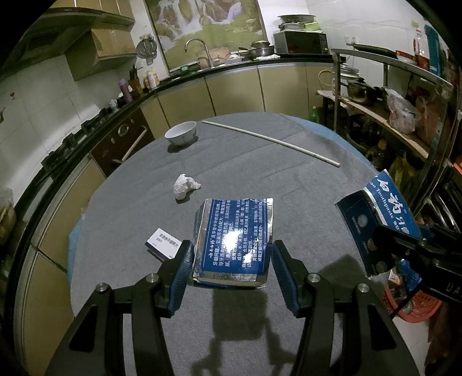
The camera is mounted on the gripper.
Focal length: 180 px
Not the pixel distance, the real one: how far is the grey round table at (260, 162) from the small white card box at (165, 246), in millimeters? 288 millimeters
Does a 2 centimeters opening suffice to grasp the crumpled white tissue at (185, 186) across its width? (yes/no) no
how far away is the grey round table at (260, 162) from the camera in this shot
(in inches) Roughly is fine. 17 inches
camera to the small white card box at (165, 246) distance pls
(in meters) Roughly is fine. 0.30 meters
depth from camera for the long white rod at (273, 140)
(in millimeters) 480 millimeters
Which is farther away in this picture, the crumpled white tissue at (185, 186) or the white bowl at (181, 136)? the white bowl
